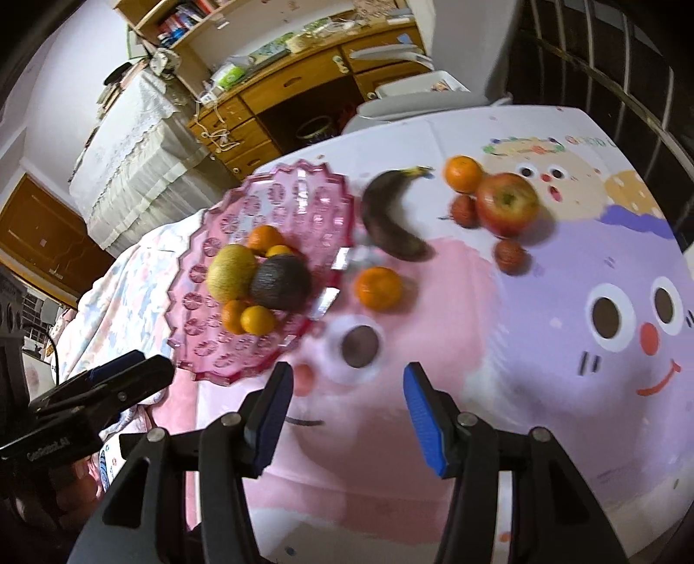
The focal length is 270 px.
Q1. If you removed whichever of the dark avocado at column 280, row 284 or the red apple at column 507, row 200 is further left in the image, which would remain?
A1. the red apple

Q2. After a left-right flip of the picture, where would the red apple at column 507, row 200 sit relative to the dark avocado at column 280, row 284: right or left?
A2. left

